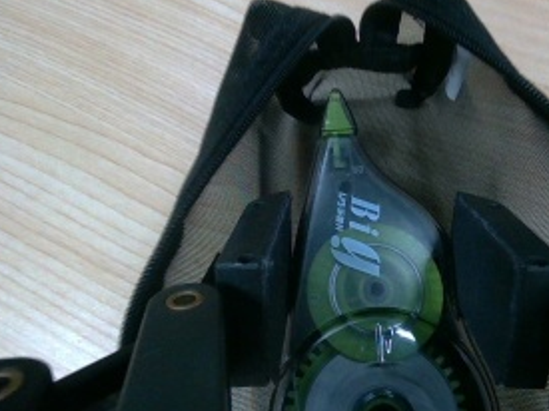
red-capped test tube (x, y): no red-capped test tube visible
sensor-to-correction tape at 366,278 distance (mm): 82
